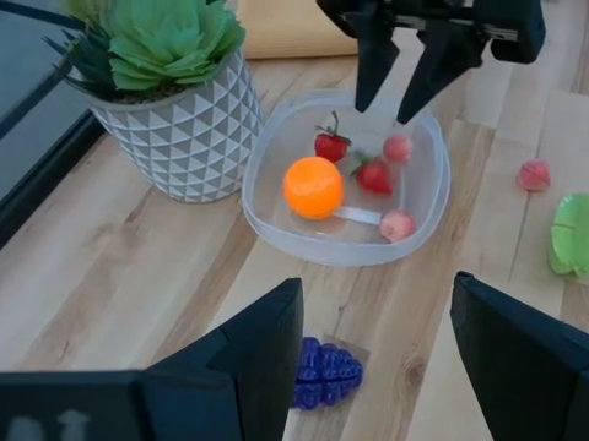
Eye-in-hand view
If the box drawn around the small red strawberry near [331, 145] is expanded until it covers the tupperware too, which vertical edge of the box stays where it was, the left or right one?
[A] right
[B] left
Answer: [B]
Would a sideways shift to the camera's left take the gripper away from or toward the tupperware?
[A] toward
[B] away from
Answer: [B]
